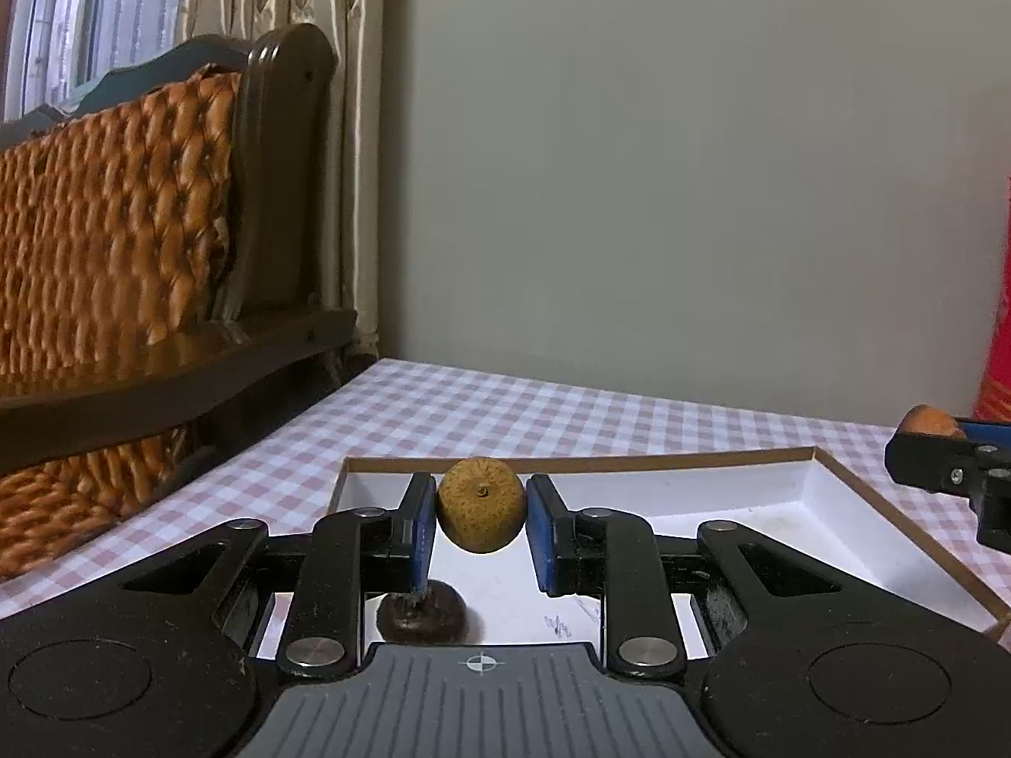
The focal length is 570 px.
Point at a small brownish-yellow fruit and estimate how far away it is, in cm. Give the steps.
Location: (480, 496)
Edge pixels: (481, 457), (481, 552)
Apparent span = 552 - 457 = 95 px
Actual span ≈ 2.5 cm
Depth = focal length · actual span / apparent span = 570 · 2.5 / 95 = 15.0 cm
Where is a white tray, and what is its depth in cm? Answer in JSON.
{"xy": [800, 496], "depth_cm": 36.2}
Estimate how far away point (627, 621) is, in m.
0.068
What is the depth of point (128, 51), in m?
0.994
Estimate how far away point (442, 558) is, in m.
0.311
